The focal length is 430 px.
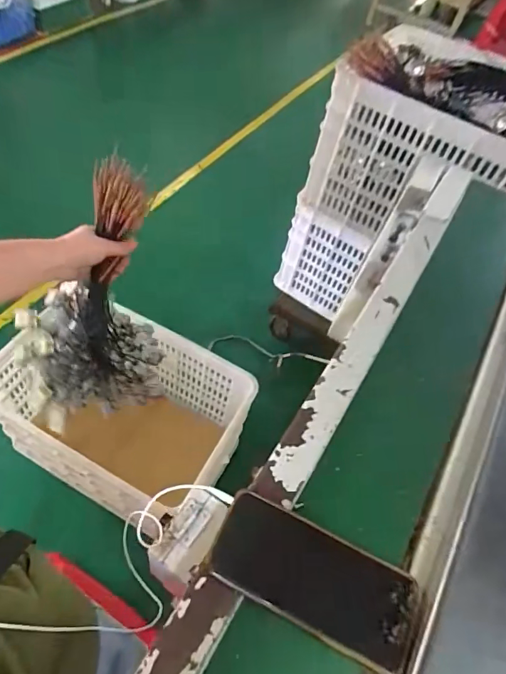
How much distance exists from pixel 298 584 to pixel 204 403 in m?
0.70

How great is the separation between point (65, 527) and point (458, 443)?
84.8 centimetres

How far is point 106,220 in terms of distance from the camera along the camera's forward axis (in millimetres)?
584

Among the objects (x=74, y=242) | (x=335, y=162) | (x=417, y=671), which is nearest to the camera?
(x=417, y=671)

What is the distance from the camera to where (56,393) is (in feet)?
2.23

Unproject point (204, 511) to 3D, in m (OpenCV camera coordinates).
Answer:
(-0.060, 0.205, 0.491)

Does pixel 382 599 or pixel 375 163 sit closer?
pixel 382 599

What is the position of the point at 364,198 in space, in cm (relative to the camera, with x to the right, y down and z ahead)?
(24.4, -31.1, 103.1)

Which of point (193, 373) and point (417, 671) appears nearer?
point (417, 671)

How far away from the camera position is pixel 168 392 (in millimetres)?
1159

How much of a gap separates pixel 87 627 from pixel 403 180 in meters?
0.96

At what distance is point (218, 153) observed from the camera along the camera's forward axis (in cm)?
189.3

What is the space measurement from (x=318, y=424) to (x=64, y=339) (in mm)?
467

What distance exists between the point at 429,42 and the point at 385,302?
83.2 centimetres

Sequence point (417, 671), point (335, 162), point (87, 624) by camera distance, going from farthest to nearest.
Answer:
1. point (335, 162)
2. point (87, 624)
3. point (417, 671)

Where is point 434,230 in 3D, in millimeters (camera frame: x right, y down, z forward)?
(266, -157, 689)

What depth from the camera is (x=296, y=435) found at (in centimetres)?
43.5

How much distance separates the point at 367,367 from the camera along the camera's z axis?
1.636ft

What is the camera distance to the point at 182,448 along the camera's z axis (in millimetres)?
1191

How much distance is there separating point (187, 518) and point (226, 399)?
22.89 inches

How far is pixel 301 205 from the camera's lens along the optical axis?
3.671ft

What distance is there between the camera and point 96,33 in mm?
2063

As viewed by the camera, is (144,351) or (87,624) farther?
(144,351)
